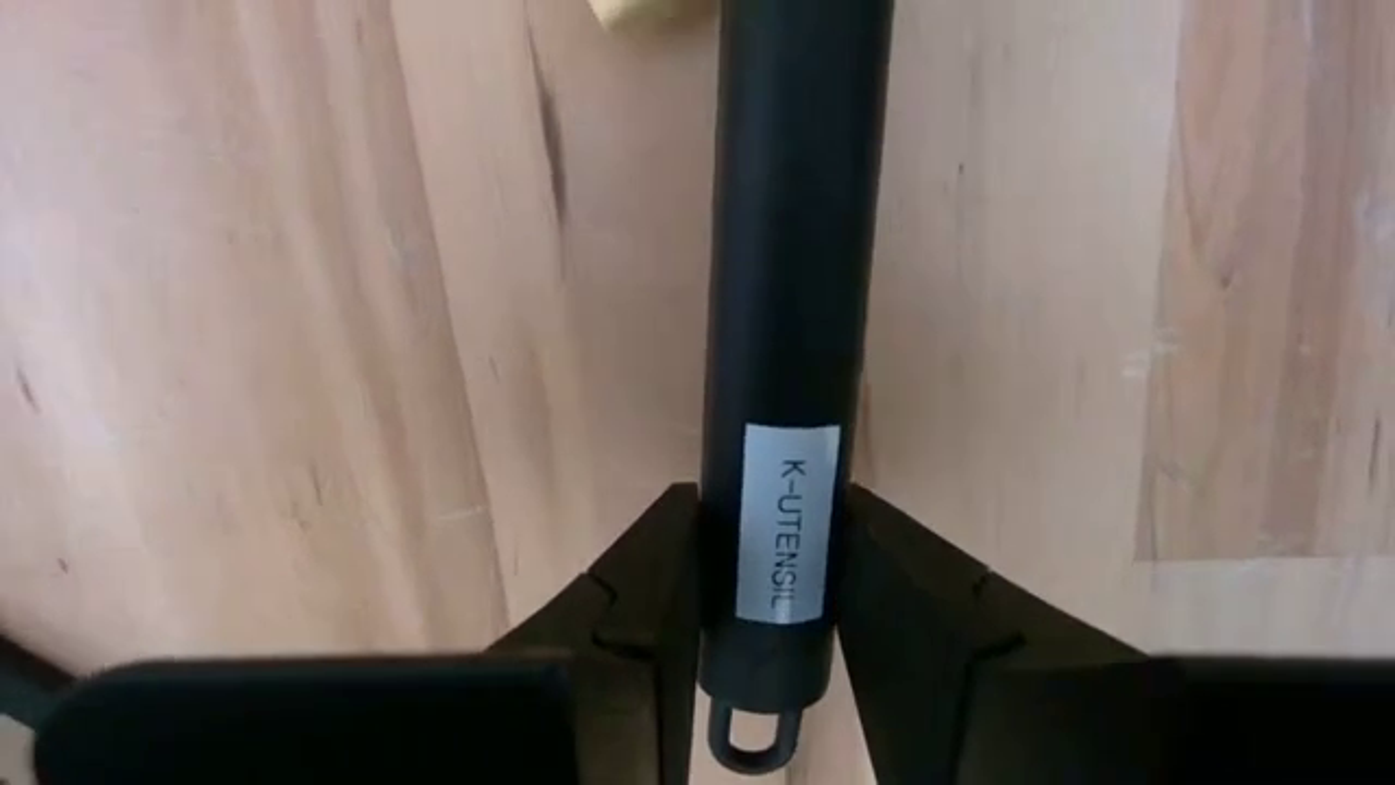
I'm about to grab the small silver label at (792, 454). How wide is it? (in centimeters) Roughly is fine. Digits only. 1
